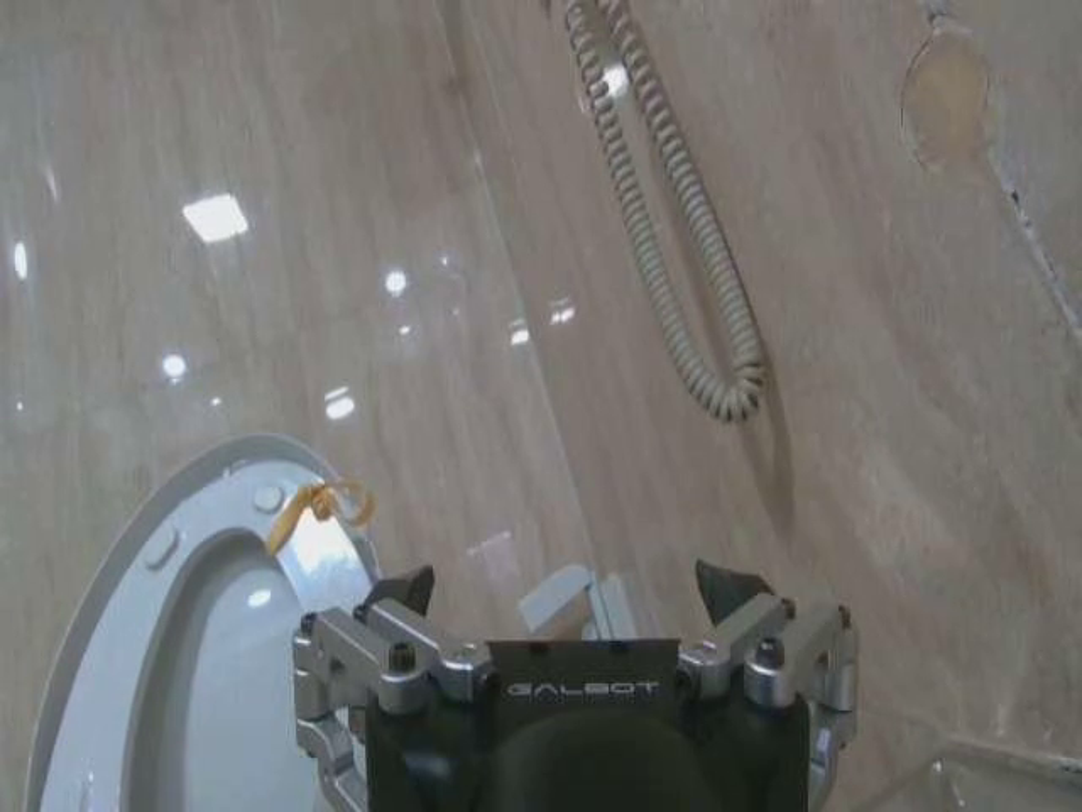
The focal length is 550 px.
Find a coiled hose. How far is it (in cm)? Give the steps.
Pixel: (727, 401)
Opposite edges: (624, 222), (706, 192)
Size in pixels = sqrt((706 - 624)**2 + (222 - 192)**2) = 87 px
True size ~ 5.4 cm
Depth = focal length * true size / size in pixels = 550 * 5.4 / 87 = 34.1 cm
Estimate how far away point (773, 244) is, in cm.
32.1
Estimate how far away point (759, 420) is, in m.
0.380
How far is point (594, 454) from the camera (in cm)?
83.5
